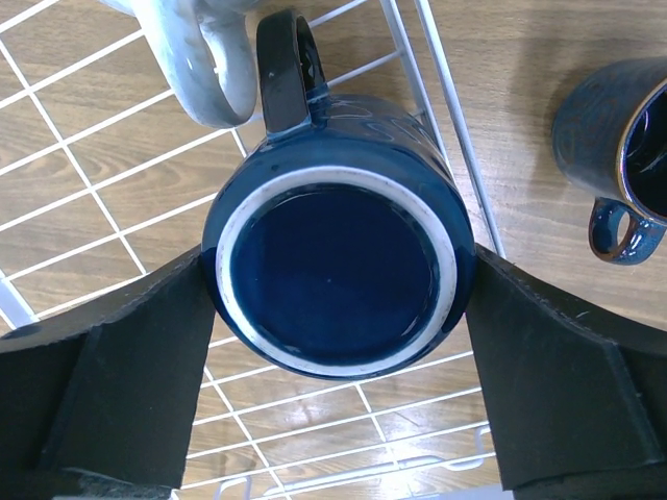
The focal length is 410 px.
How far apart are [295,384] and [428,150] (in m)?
0.200

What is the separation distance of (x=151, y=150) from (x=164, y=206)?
1.36 inches

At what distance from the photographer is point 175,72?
4.87 inches

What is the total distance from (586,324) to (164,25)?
0.132 metres

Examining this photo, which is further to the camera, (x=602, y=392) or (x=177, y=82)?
(x=177, y=82)

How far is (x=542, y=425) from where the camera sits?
0.088m

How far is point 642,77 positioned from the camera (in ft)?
0.530

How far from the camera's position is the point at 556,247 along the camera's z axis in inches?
9.55

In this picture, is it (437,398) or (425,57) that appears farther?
(437,398)

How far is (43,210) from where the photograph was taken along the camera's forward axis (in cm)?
26.4

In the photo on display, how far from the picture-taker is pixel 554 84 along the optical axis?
8.68 inches

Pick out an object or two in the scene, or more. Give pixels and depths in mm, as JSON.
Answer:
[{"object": "navy blue mug", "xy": [334, 276], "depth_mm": 120}, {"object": "dark navy mug", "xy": [614, 146], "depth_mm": 160}]

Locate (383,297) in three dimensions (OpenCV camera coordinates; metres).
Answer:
(0.014, 0.010, 0.120)

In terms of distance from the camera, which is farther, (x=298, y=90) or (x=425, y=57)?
(x=425, y=57)

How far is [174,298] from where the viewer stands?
0.106 m

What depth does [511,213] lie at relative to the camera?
0.785 ft

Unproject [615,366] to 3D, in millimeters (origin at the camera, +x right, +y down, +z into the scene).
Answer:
(45, 17, 66)

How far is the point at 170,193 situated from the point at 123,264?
0.060 m
